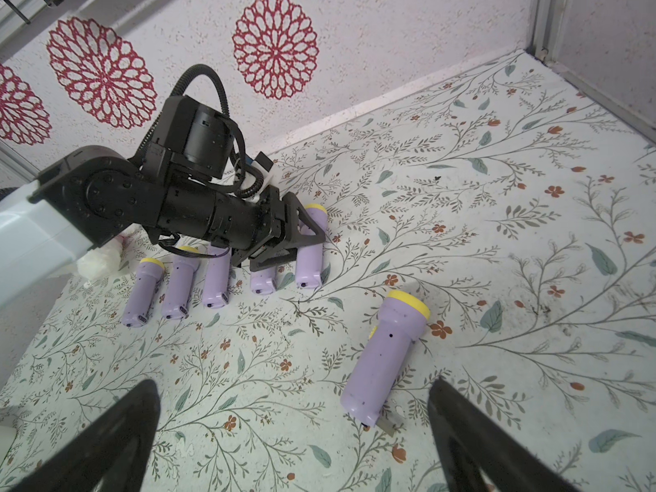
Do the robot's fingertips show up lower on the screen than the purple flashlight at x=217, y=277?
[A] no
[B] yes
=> B
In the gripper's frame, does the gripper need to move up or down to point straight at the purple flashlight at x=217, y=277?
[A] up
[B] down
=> B
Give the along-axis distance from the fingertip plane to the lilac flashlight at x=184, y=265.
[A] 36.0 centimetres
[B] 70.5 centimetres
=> A
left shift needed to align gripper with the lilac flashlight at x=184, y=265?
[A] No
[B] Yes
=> B
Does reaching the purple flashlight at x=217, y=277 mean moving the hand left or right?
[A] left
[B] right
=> A
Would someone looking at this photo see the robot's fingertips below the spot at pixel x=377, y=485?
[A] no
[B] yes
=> A
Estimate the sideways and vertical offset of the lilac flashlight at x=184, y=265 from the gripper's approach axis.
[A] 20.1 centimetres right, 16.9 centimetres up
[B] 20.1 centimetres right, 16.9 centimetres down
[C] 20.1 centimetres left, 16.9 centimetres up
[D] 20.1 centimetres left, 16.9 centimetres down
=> D
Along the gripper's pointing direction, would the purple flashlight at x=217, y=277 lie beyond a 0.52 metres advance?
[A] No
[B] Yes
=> A
